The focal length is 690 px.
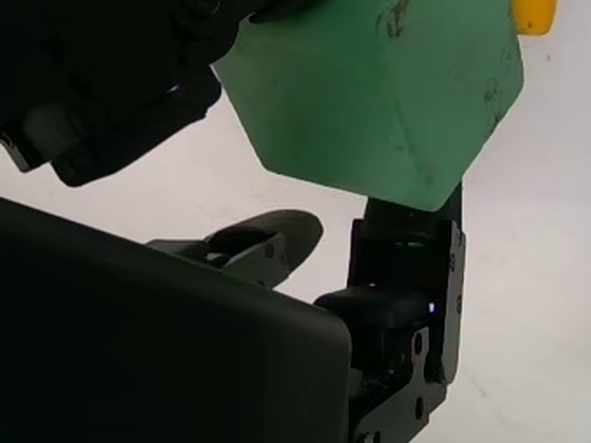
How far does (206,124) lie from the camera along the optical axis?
416 mm

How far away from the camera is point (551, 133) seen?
1.045 feet

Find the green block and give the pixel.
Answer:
(391,68)

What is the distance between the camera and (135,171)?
1.624 ft

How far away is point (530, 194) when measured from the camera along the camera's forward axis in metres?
0.359

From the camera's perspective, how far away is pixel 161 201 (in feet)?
1.696

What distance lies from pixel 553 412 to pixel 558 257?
0.212m

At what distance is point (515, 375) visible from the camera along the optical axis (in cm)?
52.9

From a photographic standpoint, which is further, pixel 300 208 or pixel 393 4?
pixel 300 208

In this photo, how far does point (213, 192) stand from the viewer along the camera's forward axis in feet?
1.567

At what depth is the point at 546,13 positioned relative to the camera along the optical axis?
151 millimetres

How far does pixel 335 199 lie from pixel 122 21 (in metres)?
0.348

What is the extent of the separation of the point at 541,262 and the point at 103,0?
36.5 centimetres

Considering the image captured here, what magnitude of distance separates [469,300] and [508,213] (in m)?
0.105

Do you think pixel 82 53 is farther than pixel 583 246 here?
No

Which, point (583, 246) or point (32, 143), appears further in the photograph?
point (583, 246)

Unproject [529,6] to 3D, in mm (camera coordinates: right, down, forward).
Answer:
(53, -49, 150)

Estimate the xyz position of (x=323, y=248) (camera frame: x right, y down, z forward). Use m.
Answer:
(0.019, 0.018, 0.481)
